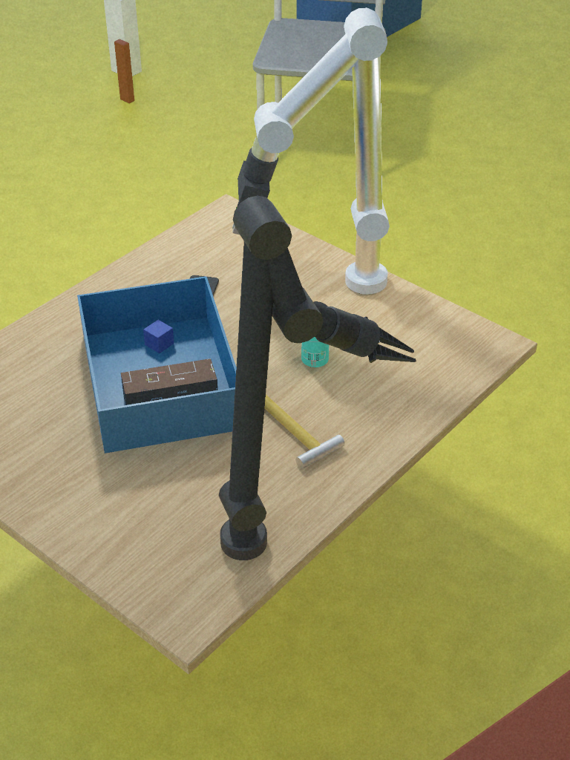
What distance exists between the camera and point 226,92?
191.02 inches

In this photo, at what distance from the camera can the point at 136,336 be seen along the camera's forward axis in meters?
2.68

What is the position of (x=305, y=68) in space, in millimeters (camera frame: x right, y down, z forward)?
(72, -1094, 4014)

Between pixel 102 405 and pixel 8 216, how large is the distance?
1.87 m

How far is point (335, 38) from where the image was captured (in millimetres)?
4196

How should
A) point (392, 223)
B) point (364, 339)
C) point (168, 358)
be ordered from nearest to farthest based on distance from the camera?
point (364, 339) → point (168, 358) → point (392, 223)

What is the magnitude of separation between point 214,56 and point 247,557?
344.3 cm

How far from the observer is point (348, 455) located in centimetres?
238.7

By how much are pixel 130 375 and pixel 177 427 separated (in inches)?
6.56

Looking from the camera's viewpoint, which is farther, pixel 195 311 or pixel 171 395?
pixel 195 311

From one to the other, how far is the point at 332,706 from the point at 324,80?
4.593 ft

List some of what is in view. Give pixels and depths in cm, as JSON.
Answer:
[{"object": "block", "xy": [158, 336], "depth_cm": 260.0}, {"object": "box", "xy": [168, 381], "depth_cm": 244.7}]

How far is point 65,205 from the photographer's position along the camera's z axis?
4195 mm

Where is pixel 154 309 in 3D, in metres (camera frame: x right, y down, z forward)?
(-0.307, -0.166, 2.675)

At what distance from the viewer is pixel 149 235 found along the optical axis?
4051mm

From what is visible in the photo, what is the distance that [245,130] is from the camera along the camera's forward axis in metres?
4.61

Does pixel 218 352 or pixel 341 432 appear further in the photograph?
pixel 218 352

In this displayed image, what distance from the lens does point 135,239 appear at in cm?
403.4
